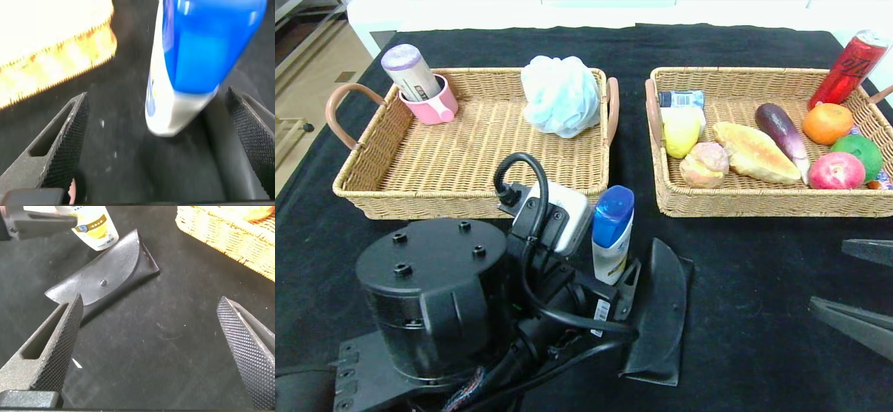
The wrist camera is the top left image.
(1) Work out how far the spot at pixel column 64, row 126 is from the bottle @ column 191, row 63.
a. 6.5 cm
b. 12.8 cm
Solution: a
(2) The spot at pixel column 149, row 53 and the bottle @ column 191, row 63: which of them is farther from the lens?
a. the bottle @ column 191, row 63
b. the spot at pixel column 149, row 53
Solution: b
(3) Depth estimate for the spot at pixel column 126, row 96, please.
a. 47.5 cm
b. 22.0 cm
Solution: b
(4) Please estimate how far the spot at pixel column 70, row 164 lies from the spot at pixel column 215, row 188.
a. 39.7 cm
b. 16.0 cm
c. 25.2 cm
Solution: b
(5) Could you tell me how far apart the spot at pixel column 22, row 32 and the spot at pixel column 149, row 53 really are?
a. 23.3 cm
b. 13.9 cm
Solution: b
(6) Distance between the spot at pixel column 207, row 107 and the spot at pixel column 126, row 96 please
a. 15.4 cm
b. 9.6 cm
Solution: b
